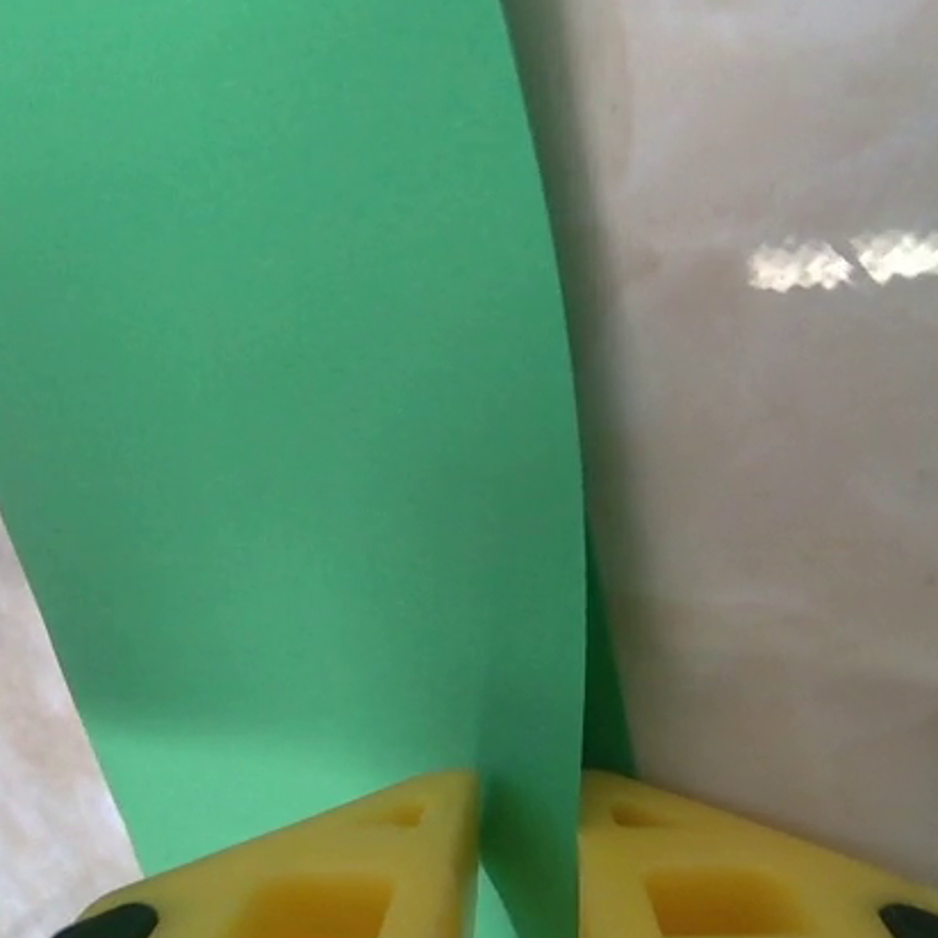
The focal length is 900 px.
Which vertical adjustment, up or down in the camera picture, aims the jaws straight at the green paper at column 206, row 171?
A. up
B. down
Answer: A.
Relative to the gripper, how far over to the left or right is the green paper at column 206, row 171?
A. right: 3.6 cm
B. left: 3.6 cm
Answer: B.
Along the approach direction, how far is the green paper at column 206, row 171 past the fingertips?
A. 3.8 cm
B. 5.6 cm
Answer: A.
